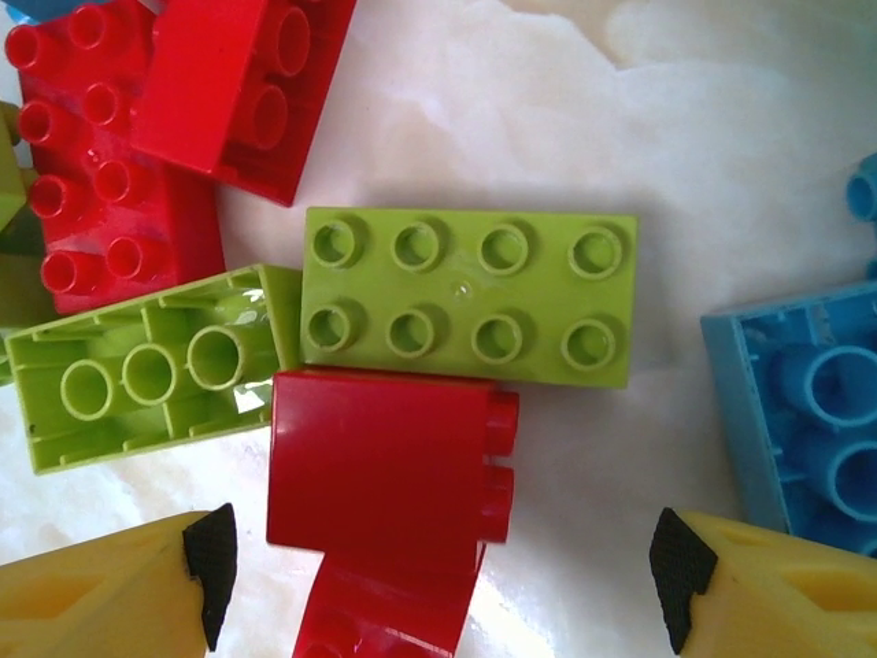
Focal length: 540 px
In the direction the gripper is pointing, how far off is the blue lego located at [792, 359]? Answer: About 0.5 in.
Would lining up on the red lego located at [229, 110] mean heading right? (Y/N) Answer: N.
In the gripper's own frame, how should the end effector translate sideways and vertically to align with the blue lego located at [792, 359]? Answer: 2.4 in to the right and 1.1 in up.
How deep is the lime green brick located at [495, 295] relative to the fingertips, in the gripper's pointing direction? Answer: About 1.0 in.
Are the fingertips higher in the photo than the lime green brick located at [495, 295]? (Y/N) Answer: N.
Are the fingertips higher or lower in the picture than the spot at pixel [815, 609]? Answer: Higher.
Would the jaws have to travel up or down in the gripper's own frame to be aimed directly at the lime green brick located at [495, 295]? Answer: Up.
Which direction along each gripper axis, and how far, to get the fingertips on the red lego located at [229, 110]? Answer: 1.5 in to the left, 2.6 in up and 1.4 in forward.
